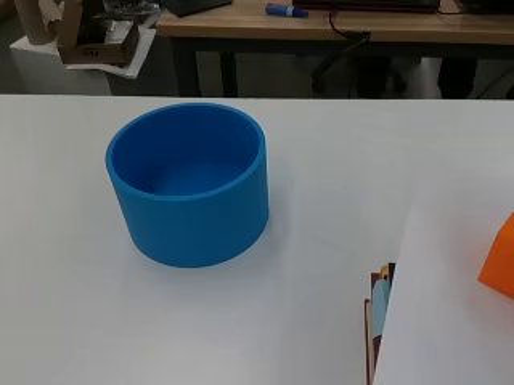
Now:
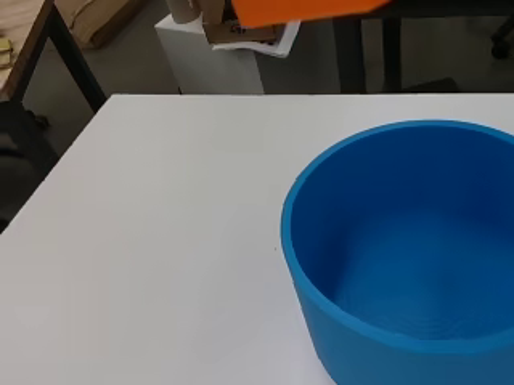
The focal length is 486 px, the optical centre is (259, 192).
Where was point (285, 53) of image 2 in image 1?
[134, 75]
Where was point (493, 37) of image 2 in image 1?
[312, 75]
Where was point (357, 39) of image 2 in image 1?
[191, 66]
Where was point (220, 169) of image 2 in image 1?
[69, 145]
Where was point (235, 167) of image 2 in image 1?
[81, 144]
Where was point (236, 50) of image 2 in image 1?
[89, 70]
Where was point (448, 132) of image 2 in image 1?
[206, 111]
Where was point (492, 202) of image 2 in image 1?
[233, 152]
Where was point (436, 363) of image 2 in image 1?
[179, 211]
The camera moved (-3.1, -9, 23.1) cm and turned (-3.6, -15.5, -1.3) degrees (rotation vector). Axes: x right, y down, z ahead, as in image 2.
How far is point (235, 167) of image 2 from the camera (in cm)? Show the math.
Match in image 1: (81, 144)
Lens distortion: small
Corrected for the turn = (81, 144) rotated by (3.6, 15.5, 1.3) degrees = (220, 114)
Disparity in y = 114 - 167 = -53 px
Pixels from centre = 114 - 192 = -78 px
Depth = (focal length * move down - pixels from centre * move ahead) / disparity = (486 * (-9) - (-78) * 23.1) / (-53) = (-4374 - (-1801.8)) / (-53) = -2572.2 / (-53) = 48.5 cm
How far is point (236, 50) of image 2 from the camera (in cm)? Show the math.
Match in image 1: (89, 70)
Lens distortion: small
Corrected for the turn = (89, 70) rotated by (3.6, 15.5, 1.3) degrees = (228, 42)
Disparity in x = 228 - 236 = -8 px, too small to triangulate
Estimated depth: about 136.4 cm
